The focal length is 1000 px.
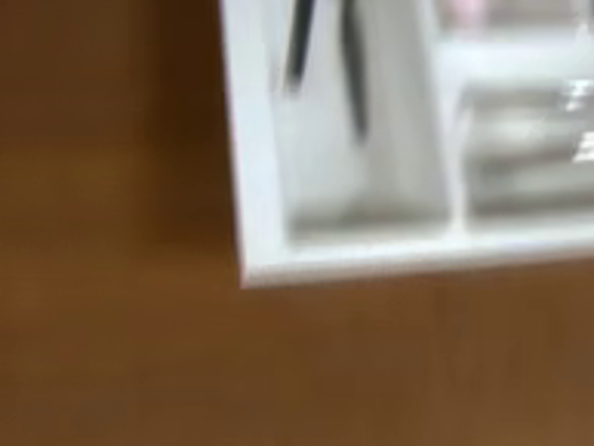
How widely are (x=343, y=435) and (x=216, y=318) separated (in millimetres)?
76

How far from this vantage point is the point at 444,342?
45.7 cm

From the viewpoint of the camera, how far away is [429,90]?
459 millimetres

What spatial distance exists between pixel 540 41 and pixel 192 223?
18.4 centimetres

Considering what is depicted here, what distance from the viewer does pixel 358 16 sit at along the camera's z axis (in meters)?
0.524

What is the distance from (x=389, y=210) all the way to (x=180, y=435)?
138 millimetres

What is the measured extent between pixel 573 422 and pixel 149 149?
0.234m

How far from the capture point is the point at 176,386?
0.447m

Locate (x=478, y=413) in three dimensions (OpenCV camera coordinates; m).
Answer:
(0.082, 0.086, 0.444)

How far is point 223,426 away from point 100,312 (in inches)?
2.87

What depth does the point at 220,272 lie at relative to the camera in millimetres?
467

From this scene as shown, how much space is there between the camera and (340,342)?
456 mm

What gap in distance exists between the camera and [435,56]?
46.2cm

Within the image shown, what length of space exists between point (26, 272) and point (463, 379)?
0.195 meters

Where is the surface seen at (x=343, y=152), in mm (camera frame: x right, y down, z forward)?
(24, -34, 493)

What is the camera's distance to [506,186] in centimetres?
48.7

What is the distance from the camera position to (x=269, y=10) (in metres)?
0.522

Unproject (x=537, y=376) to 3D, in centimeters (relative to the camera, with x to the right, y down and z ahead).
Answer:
(11.1, 7.1, 45.2)
